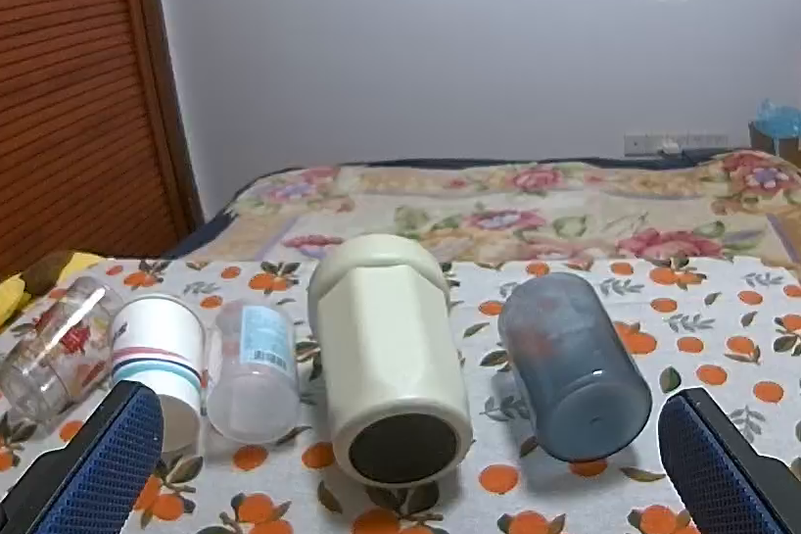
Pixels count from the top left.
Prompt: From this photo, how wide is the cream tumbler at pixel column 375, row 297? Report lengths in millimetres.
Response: 69 mm

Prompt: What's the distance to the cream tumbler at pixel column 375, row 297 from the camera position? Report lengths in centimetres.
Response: 32.5 cm

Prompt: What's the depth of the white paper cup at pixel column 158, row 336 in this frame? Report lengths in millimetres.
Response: 340 mm

